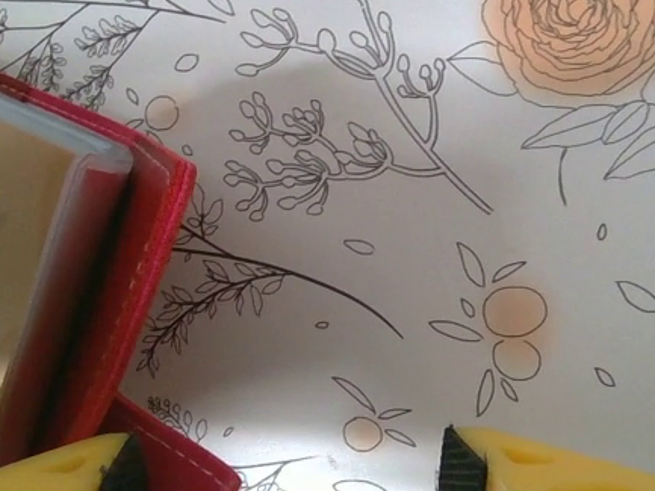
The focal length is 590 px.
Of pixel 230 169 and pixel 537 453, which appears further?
pixel 230 169

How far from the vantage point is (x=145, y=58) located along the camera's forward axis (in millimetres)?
144

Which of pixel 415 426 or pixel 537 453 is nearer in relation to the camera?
pixel 537 453

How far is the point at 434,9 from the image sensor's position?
0.132 metres

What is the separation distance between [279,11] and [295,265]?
0.060 m

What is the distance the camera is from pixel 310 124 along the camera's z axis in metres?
0.136

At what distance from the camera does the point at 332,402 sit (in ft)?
0.441

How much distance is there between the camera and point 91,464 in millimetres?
76

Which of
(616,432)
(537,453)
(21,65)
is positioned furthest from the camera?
(21,65)

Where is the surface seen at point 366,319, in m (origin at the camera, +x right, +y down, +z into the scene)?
(0.009, 0.016, 0.133)

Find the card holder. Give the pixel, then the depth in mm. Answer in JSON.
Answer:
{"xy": [123, 263], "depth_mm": 111}

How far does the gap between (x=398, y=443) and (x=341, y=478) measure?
15mm

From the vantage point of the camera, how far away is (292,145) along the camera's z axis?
137 millimetres

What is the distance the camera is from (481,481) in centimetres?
7.9

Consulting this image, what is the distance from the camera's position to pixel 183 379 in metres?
0.141

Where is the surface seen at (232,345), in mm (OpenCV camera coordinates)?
(-23, 24, 139)

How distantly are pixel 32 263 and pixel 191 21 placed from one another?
0.070m

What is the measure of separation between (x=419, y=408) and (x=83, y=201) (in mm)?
82
